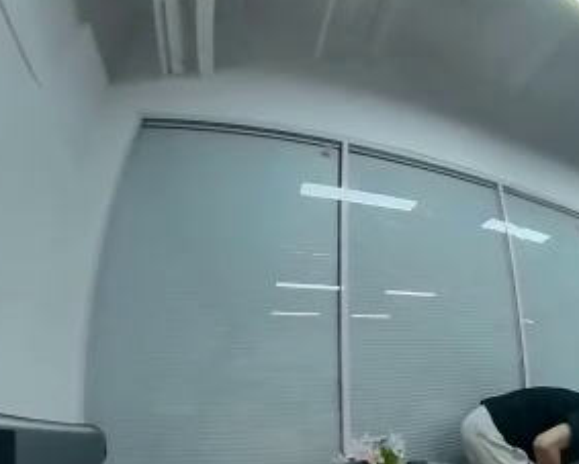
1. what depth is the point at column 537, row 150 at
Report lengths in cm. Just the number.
203.0
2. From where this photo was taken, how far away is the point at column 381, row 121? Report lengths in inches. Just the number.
71.9
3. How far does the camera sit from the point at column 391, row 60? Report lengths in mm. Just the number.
2102
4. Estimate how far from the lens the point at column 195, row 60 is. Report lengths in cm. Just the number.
174.1
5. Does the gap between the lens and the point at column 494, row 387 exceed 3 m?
No
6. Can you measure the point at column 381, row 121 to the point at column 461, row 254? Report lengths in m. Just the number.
0.927
